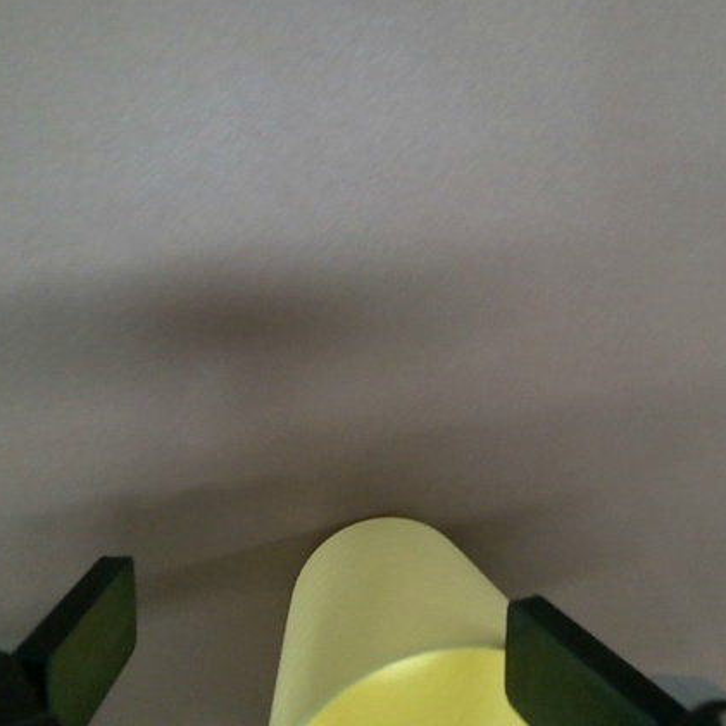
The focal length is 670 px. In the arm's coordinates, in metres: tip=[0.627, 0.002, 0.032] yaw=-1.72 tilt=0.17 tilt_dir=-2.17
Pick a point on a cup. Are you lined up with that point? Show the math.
Cup: at (387, 623)
Going straight down, the gripper lands at: (332, 572)
Gap right in the picture ≈ 0.009 m
Gap up in the picture ≈ 0.002 m
Picture right, in the arm's axes = (cos(yaw), sin(yaw)) = (cos(-1.72), sin(-1.72)) = (-0.149, -0.989)
Picture up, in the arm's axes = (-sin(yaw), cos(yaw)) = (0.989, -0.149)
Move = gap right · picture right + gap up · picture up = 0.009 · (-0.149, -0.989) + 0.002 · (0.989, -0.149) = (0.001, -0.009) m
New position = tip + move = (0.627, 0.002) + (0.001, -0.009) = (0.628, -0.007) m
Distance to move = √(0.001² + (-0.009)²) = 0.009 m
Lined up (within 0.02 m)? 0.009 < 0.02, so yes
